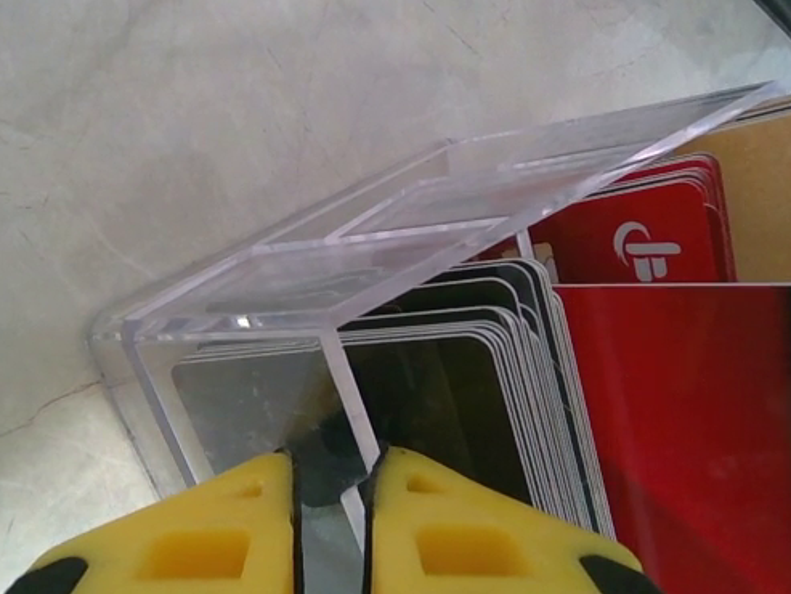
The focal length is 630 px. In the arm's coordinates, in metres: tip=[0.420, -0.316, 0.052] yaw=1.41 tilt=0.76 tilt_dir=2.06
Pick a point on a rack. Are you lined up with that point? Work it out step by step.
Rack: pixel (462, 211)
Where the gripper would land, going straight down: (330, 491)
Error right in the picture ≈ 0.026 m
Error up in the picture ≈ 0.042 m
Picture right, in the arm's axes = (cos(yaw), sin(yaw)) = (cos(1.41), sin(1.41)) = (0.160, 0.987)
Picture up, in the arm's axes = (-sin(yaw), cos(yaw)) = (-0.987, 0.160)
Move = error right × picture right + error up × picture up = 0.026 × (0.160, 0.987) + 0.042 × (-0.987, 0.160) = (-0.037, 0.032) m
Goal = tip + move = (0.420, -0.316) + (-0.037, 0.032) = (0.383, -0.284) m
Length of the move = √((-0.037)² + 0.032²) = 0.049 m
Lined up (within 0.02 m)? 0.049 ≥ 0.02, so no
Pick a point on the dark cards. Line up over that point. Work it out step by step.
Dark cards: pixel (462, 387)
Where the gripper would land, going straight down: (330, 491)
Error right in the picture ≈ 0.008 m
Error up in the picture ≈ 0.018 m
Picture right, in the arm's axes = (cos(yaw), sin(yaw)) = (cos(1.41), sin(1.41)) = (0.160, 0.987)
Picture up, in the arm's axes = (-sin(yaw), cos(yaw)) = (-0.987, 0.160)
Move = error right × picture right + error up × picture up = 0.008 × (0.160, 0.987) + 0.018 × (-0.987, 0.160) = (-0.016, 0.011) m
Goal = tip + move = (0.420, -0.316) + (-0.016, 0.011) = (0.404, -0.305) m
Length of the move = √((-0.016)² + 0.011²) = 0.019 m
Lined up already (within 0.02 m)? 0.019 < 0.02, so yes
